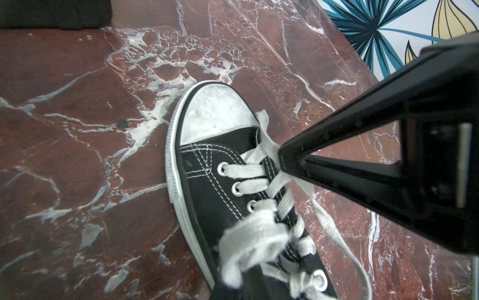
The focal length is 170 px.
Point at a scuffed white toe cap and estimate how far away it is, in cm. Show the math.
Location: (218, 113)
Edges: (207, 84), (219, 134)
Span in the image = sqrt((219 - 207)^2 + (134 - 84)^2) = 51 px
True span: about 4.3 cm
Distance from the camera = focal length * true span / span in the image = 170 * 4.3 / 51 = 14.3 cm
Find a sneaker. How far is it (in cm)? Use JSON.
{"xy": [251, 244], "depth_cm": 8.4}
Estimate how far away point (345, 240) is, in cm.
19.3
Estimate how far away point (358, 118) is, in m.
0.07
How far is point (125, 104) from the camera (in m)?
0.15
